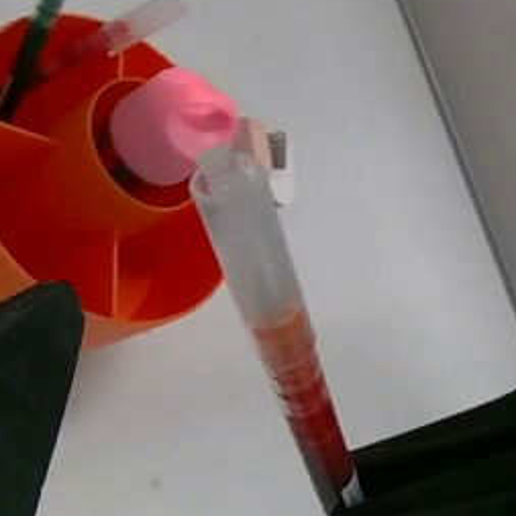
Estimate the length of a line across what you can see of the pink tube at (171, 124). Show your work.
Physical size ~ 4.8 cm
Edge pixels: (124, 165), (214, 88)
Size in pixels = sqrt((214 - 124)**2 + (165 - 88)**2) = 118 px
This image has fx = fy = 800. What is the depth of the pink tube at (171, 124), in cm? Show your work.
Depth = focal length * physical size / size in pixels = 800 * 4.8 / 118 = 32.5 cm
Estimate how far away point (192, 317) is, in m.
0.482
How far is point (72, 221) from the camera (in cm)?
34.1
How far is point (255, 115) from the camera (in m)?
0.594
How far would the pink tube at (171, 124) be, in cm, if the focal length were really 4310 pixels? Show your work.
Depth = focal length * physical size / size in pixels = 4310 * 4.8 / 118 = 175.3 cm
